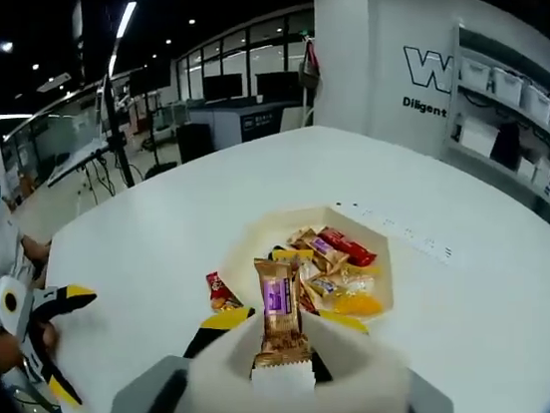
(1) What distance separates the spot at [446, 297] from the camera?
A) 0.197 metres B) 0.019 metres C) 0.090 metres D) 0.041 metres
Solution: A)
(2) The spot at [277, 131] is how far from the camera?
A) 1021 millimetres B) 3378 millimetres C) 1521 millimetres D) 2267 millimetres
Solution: D)
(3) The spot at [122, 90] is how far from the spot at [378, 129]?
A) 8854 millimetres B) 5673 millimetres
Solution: B)
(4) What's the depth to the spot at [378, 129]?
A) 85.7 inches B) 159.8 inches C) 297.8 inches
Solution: A)
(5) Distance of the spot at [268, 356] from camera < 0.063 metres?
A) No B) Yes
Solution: A)
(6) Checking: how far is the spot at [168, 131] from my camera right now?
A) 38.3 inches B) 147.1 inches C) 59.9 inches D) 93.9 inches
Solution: B)
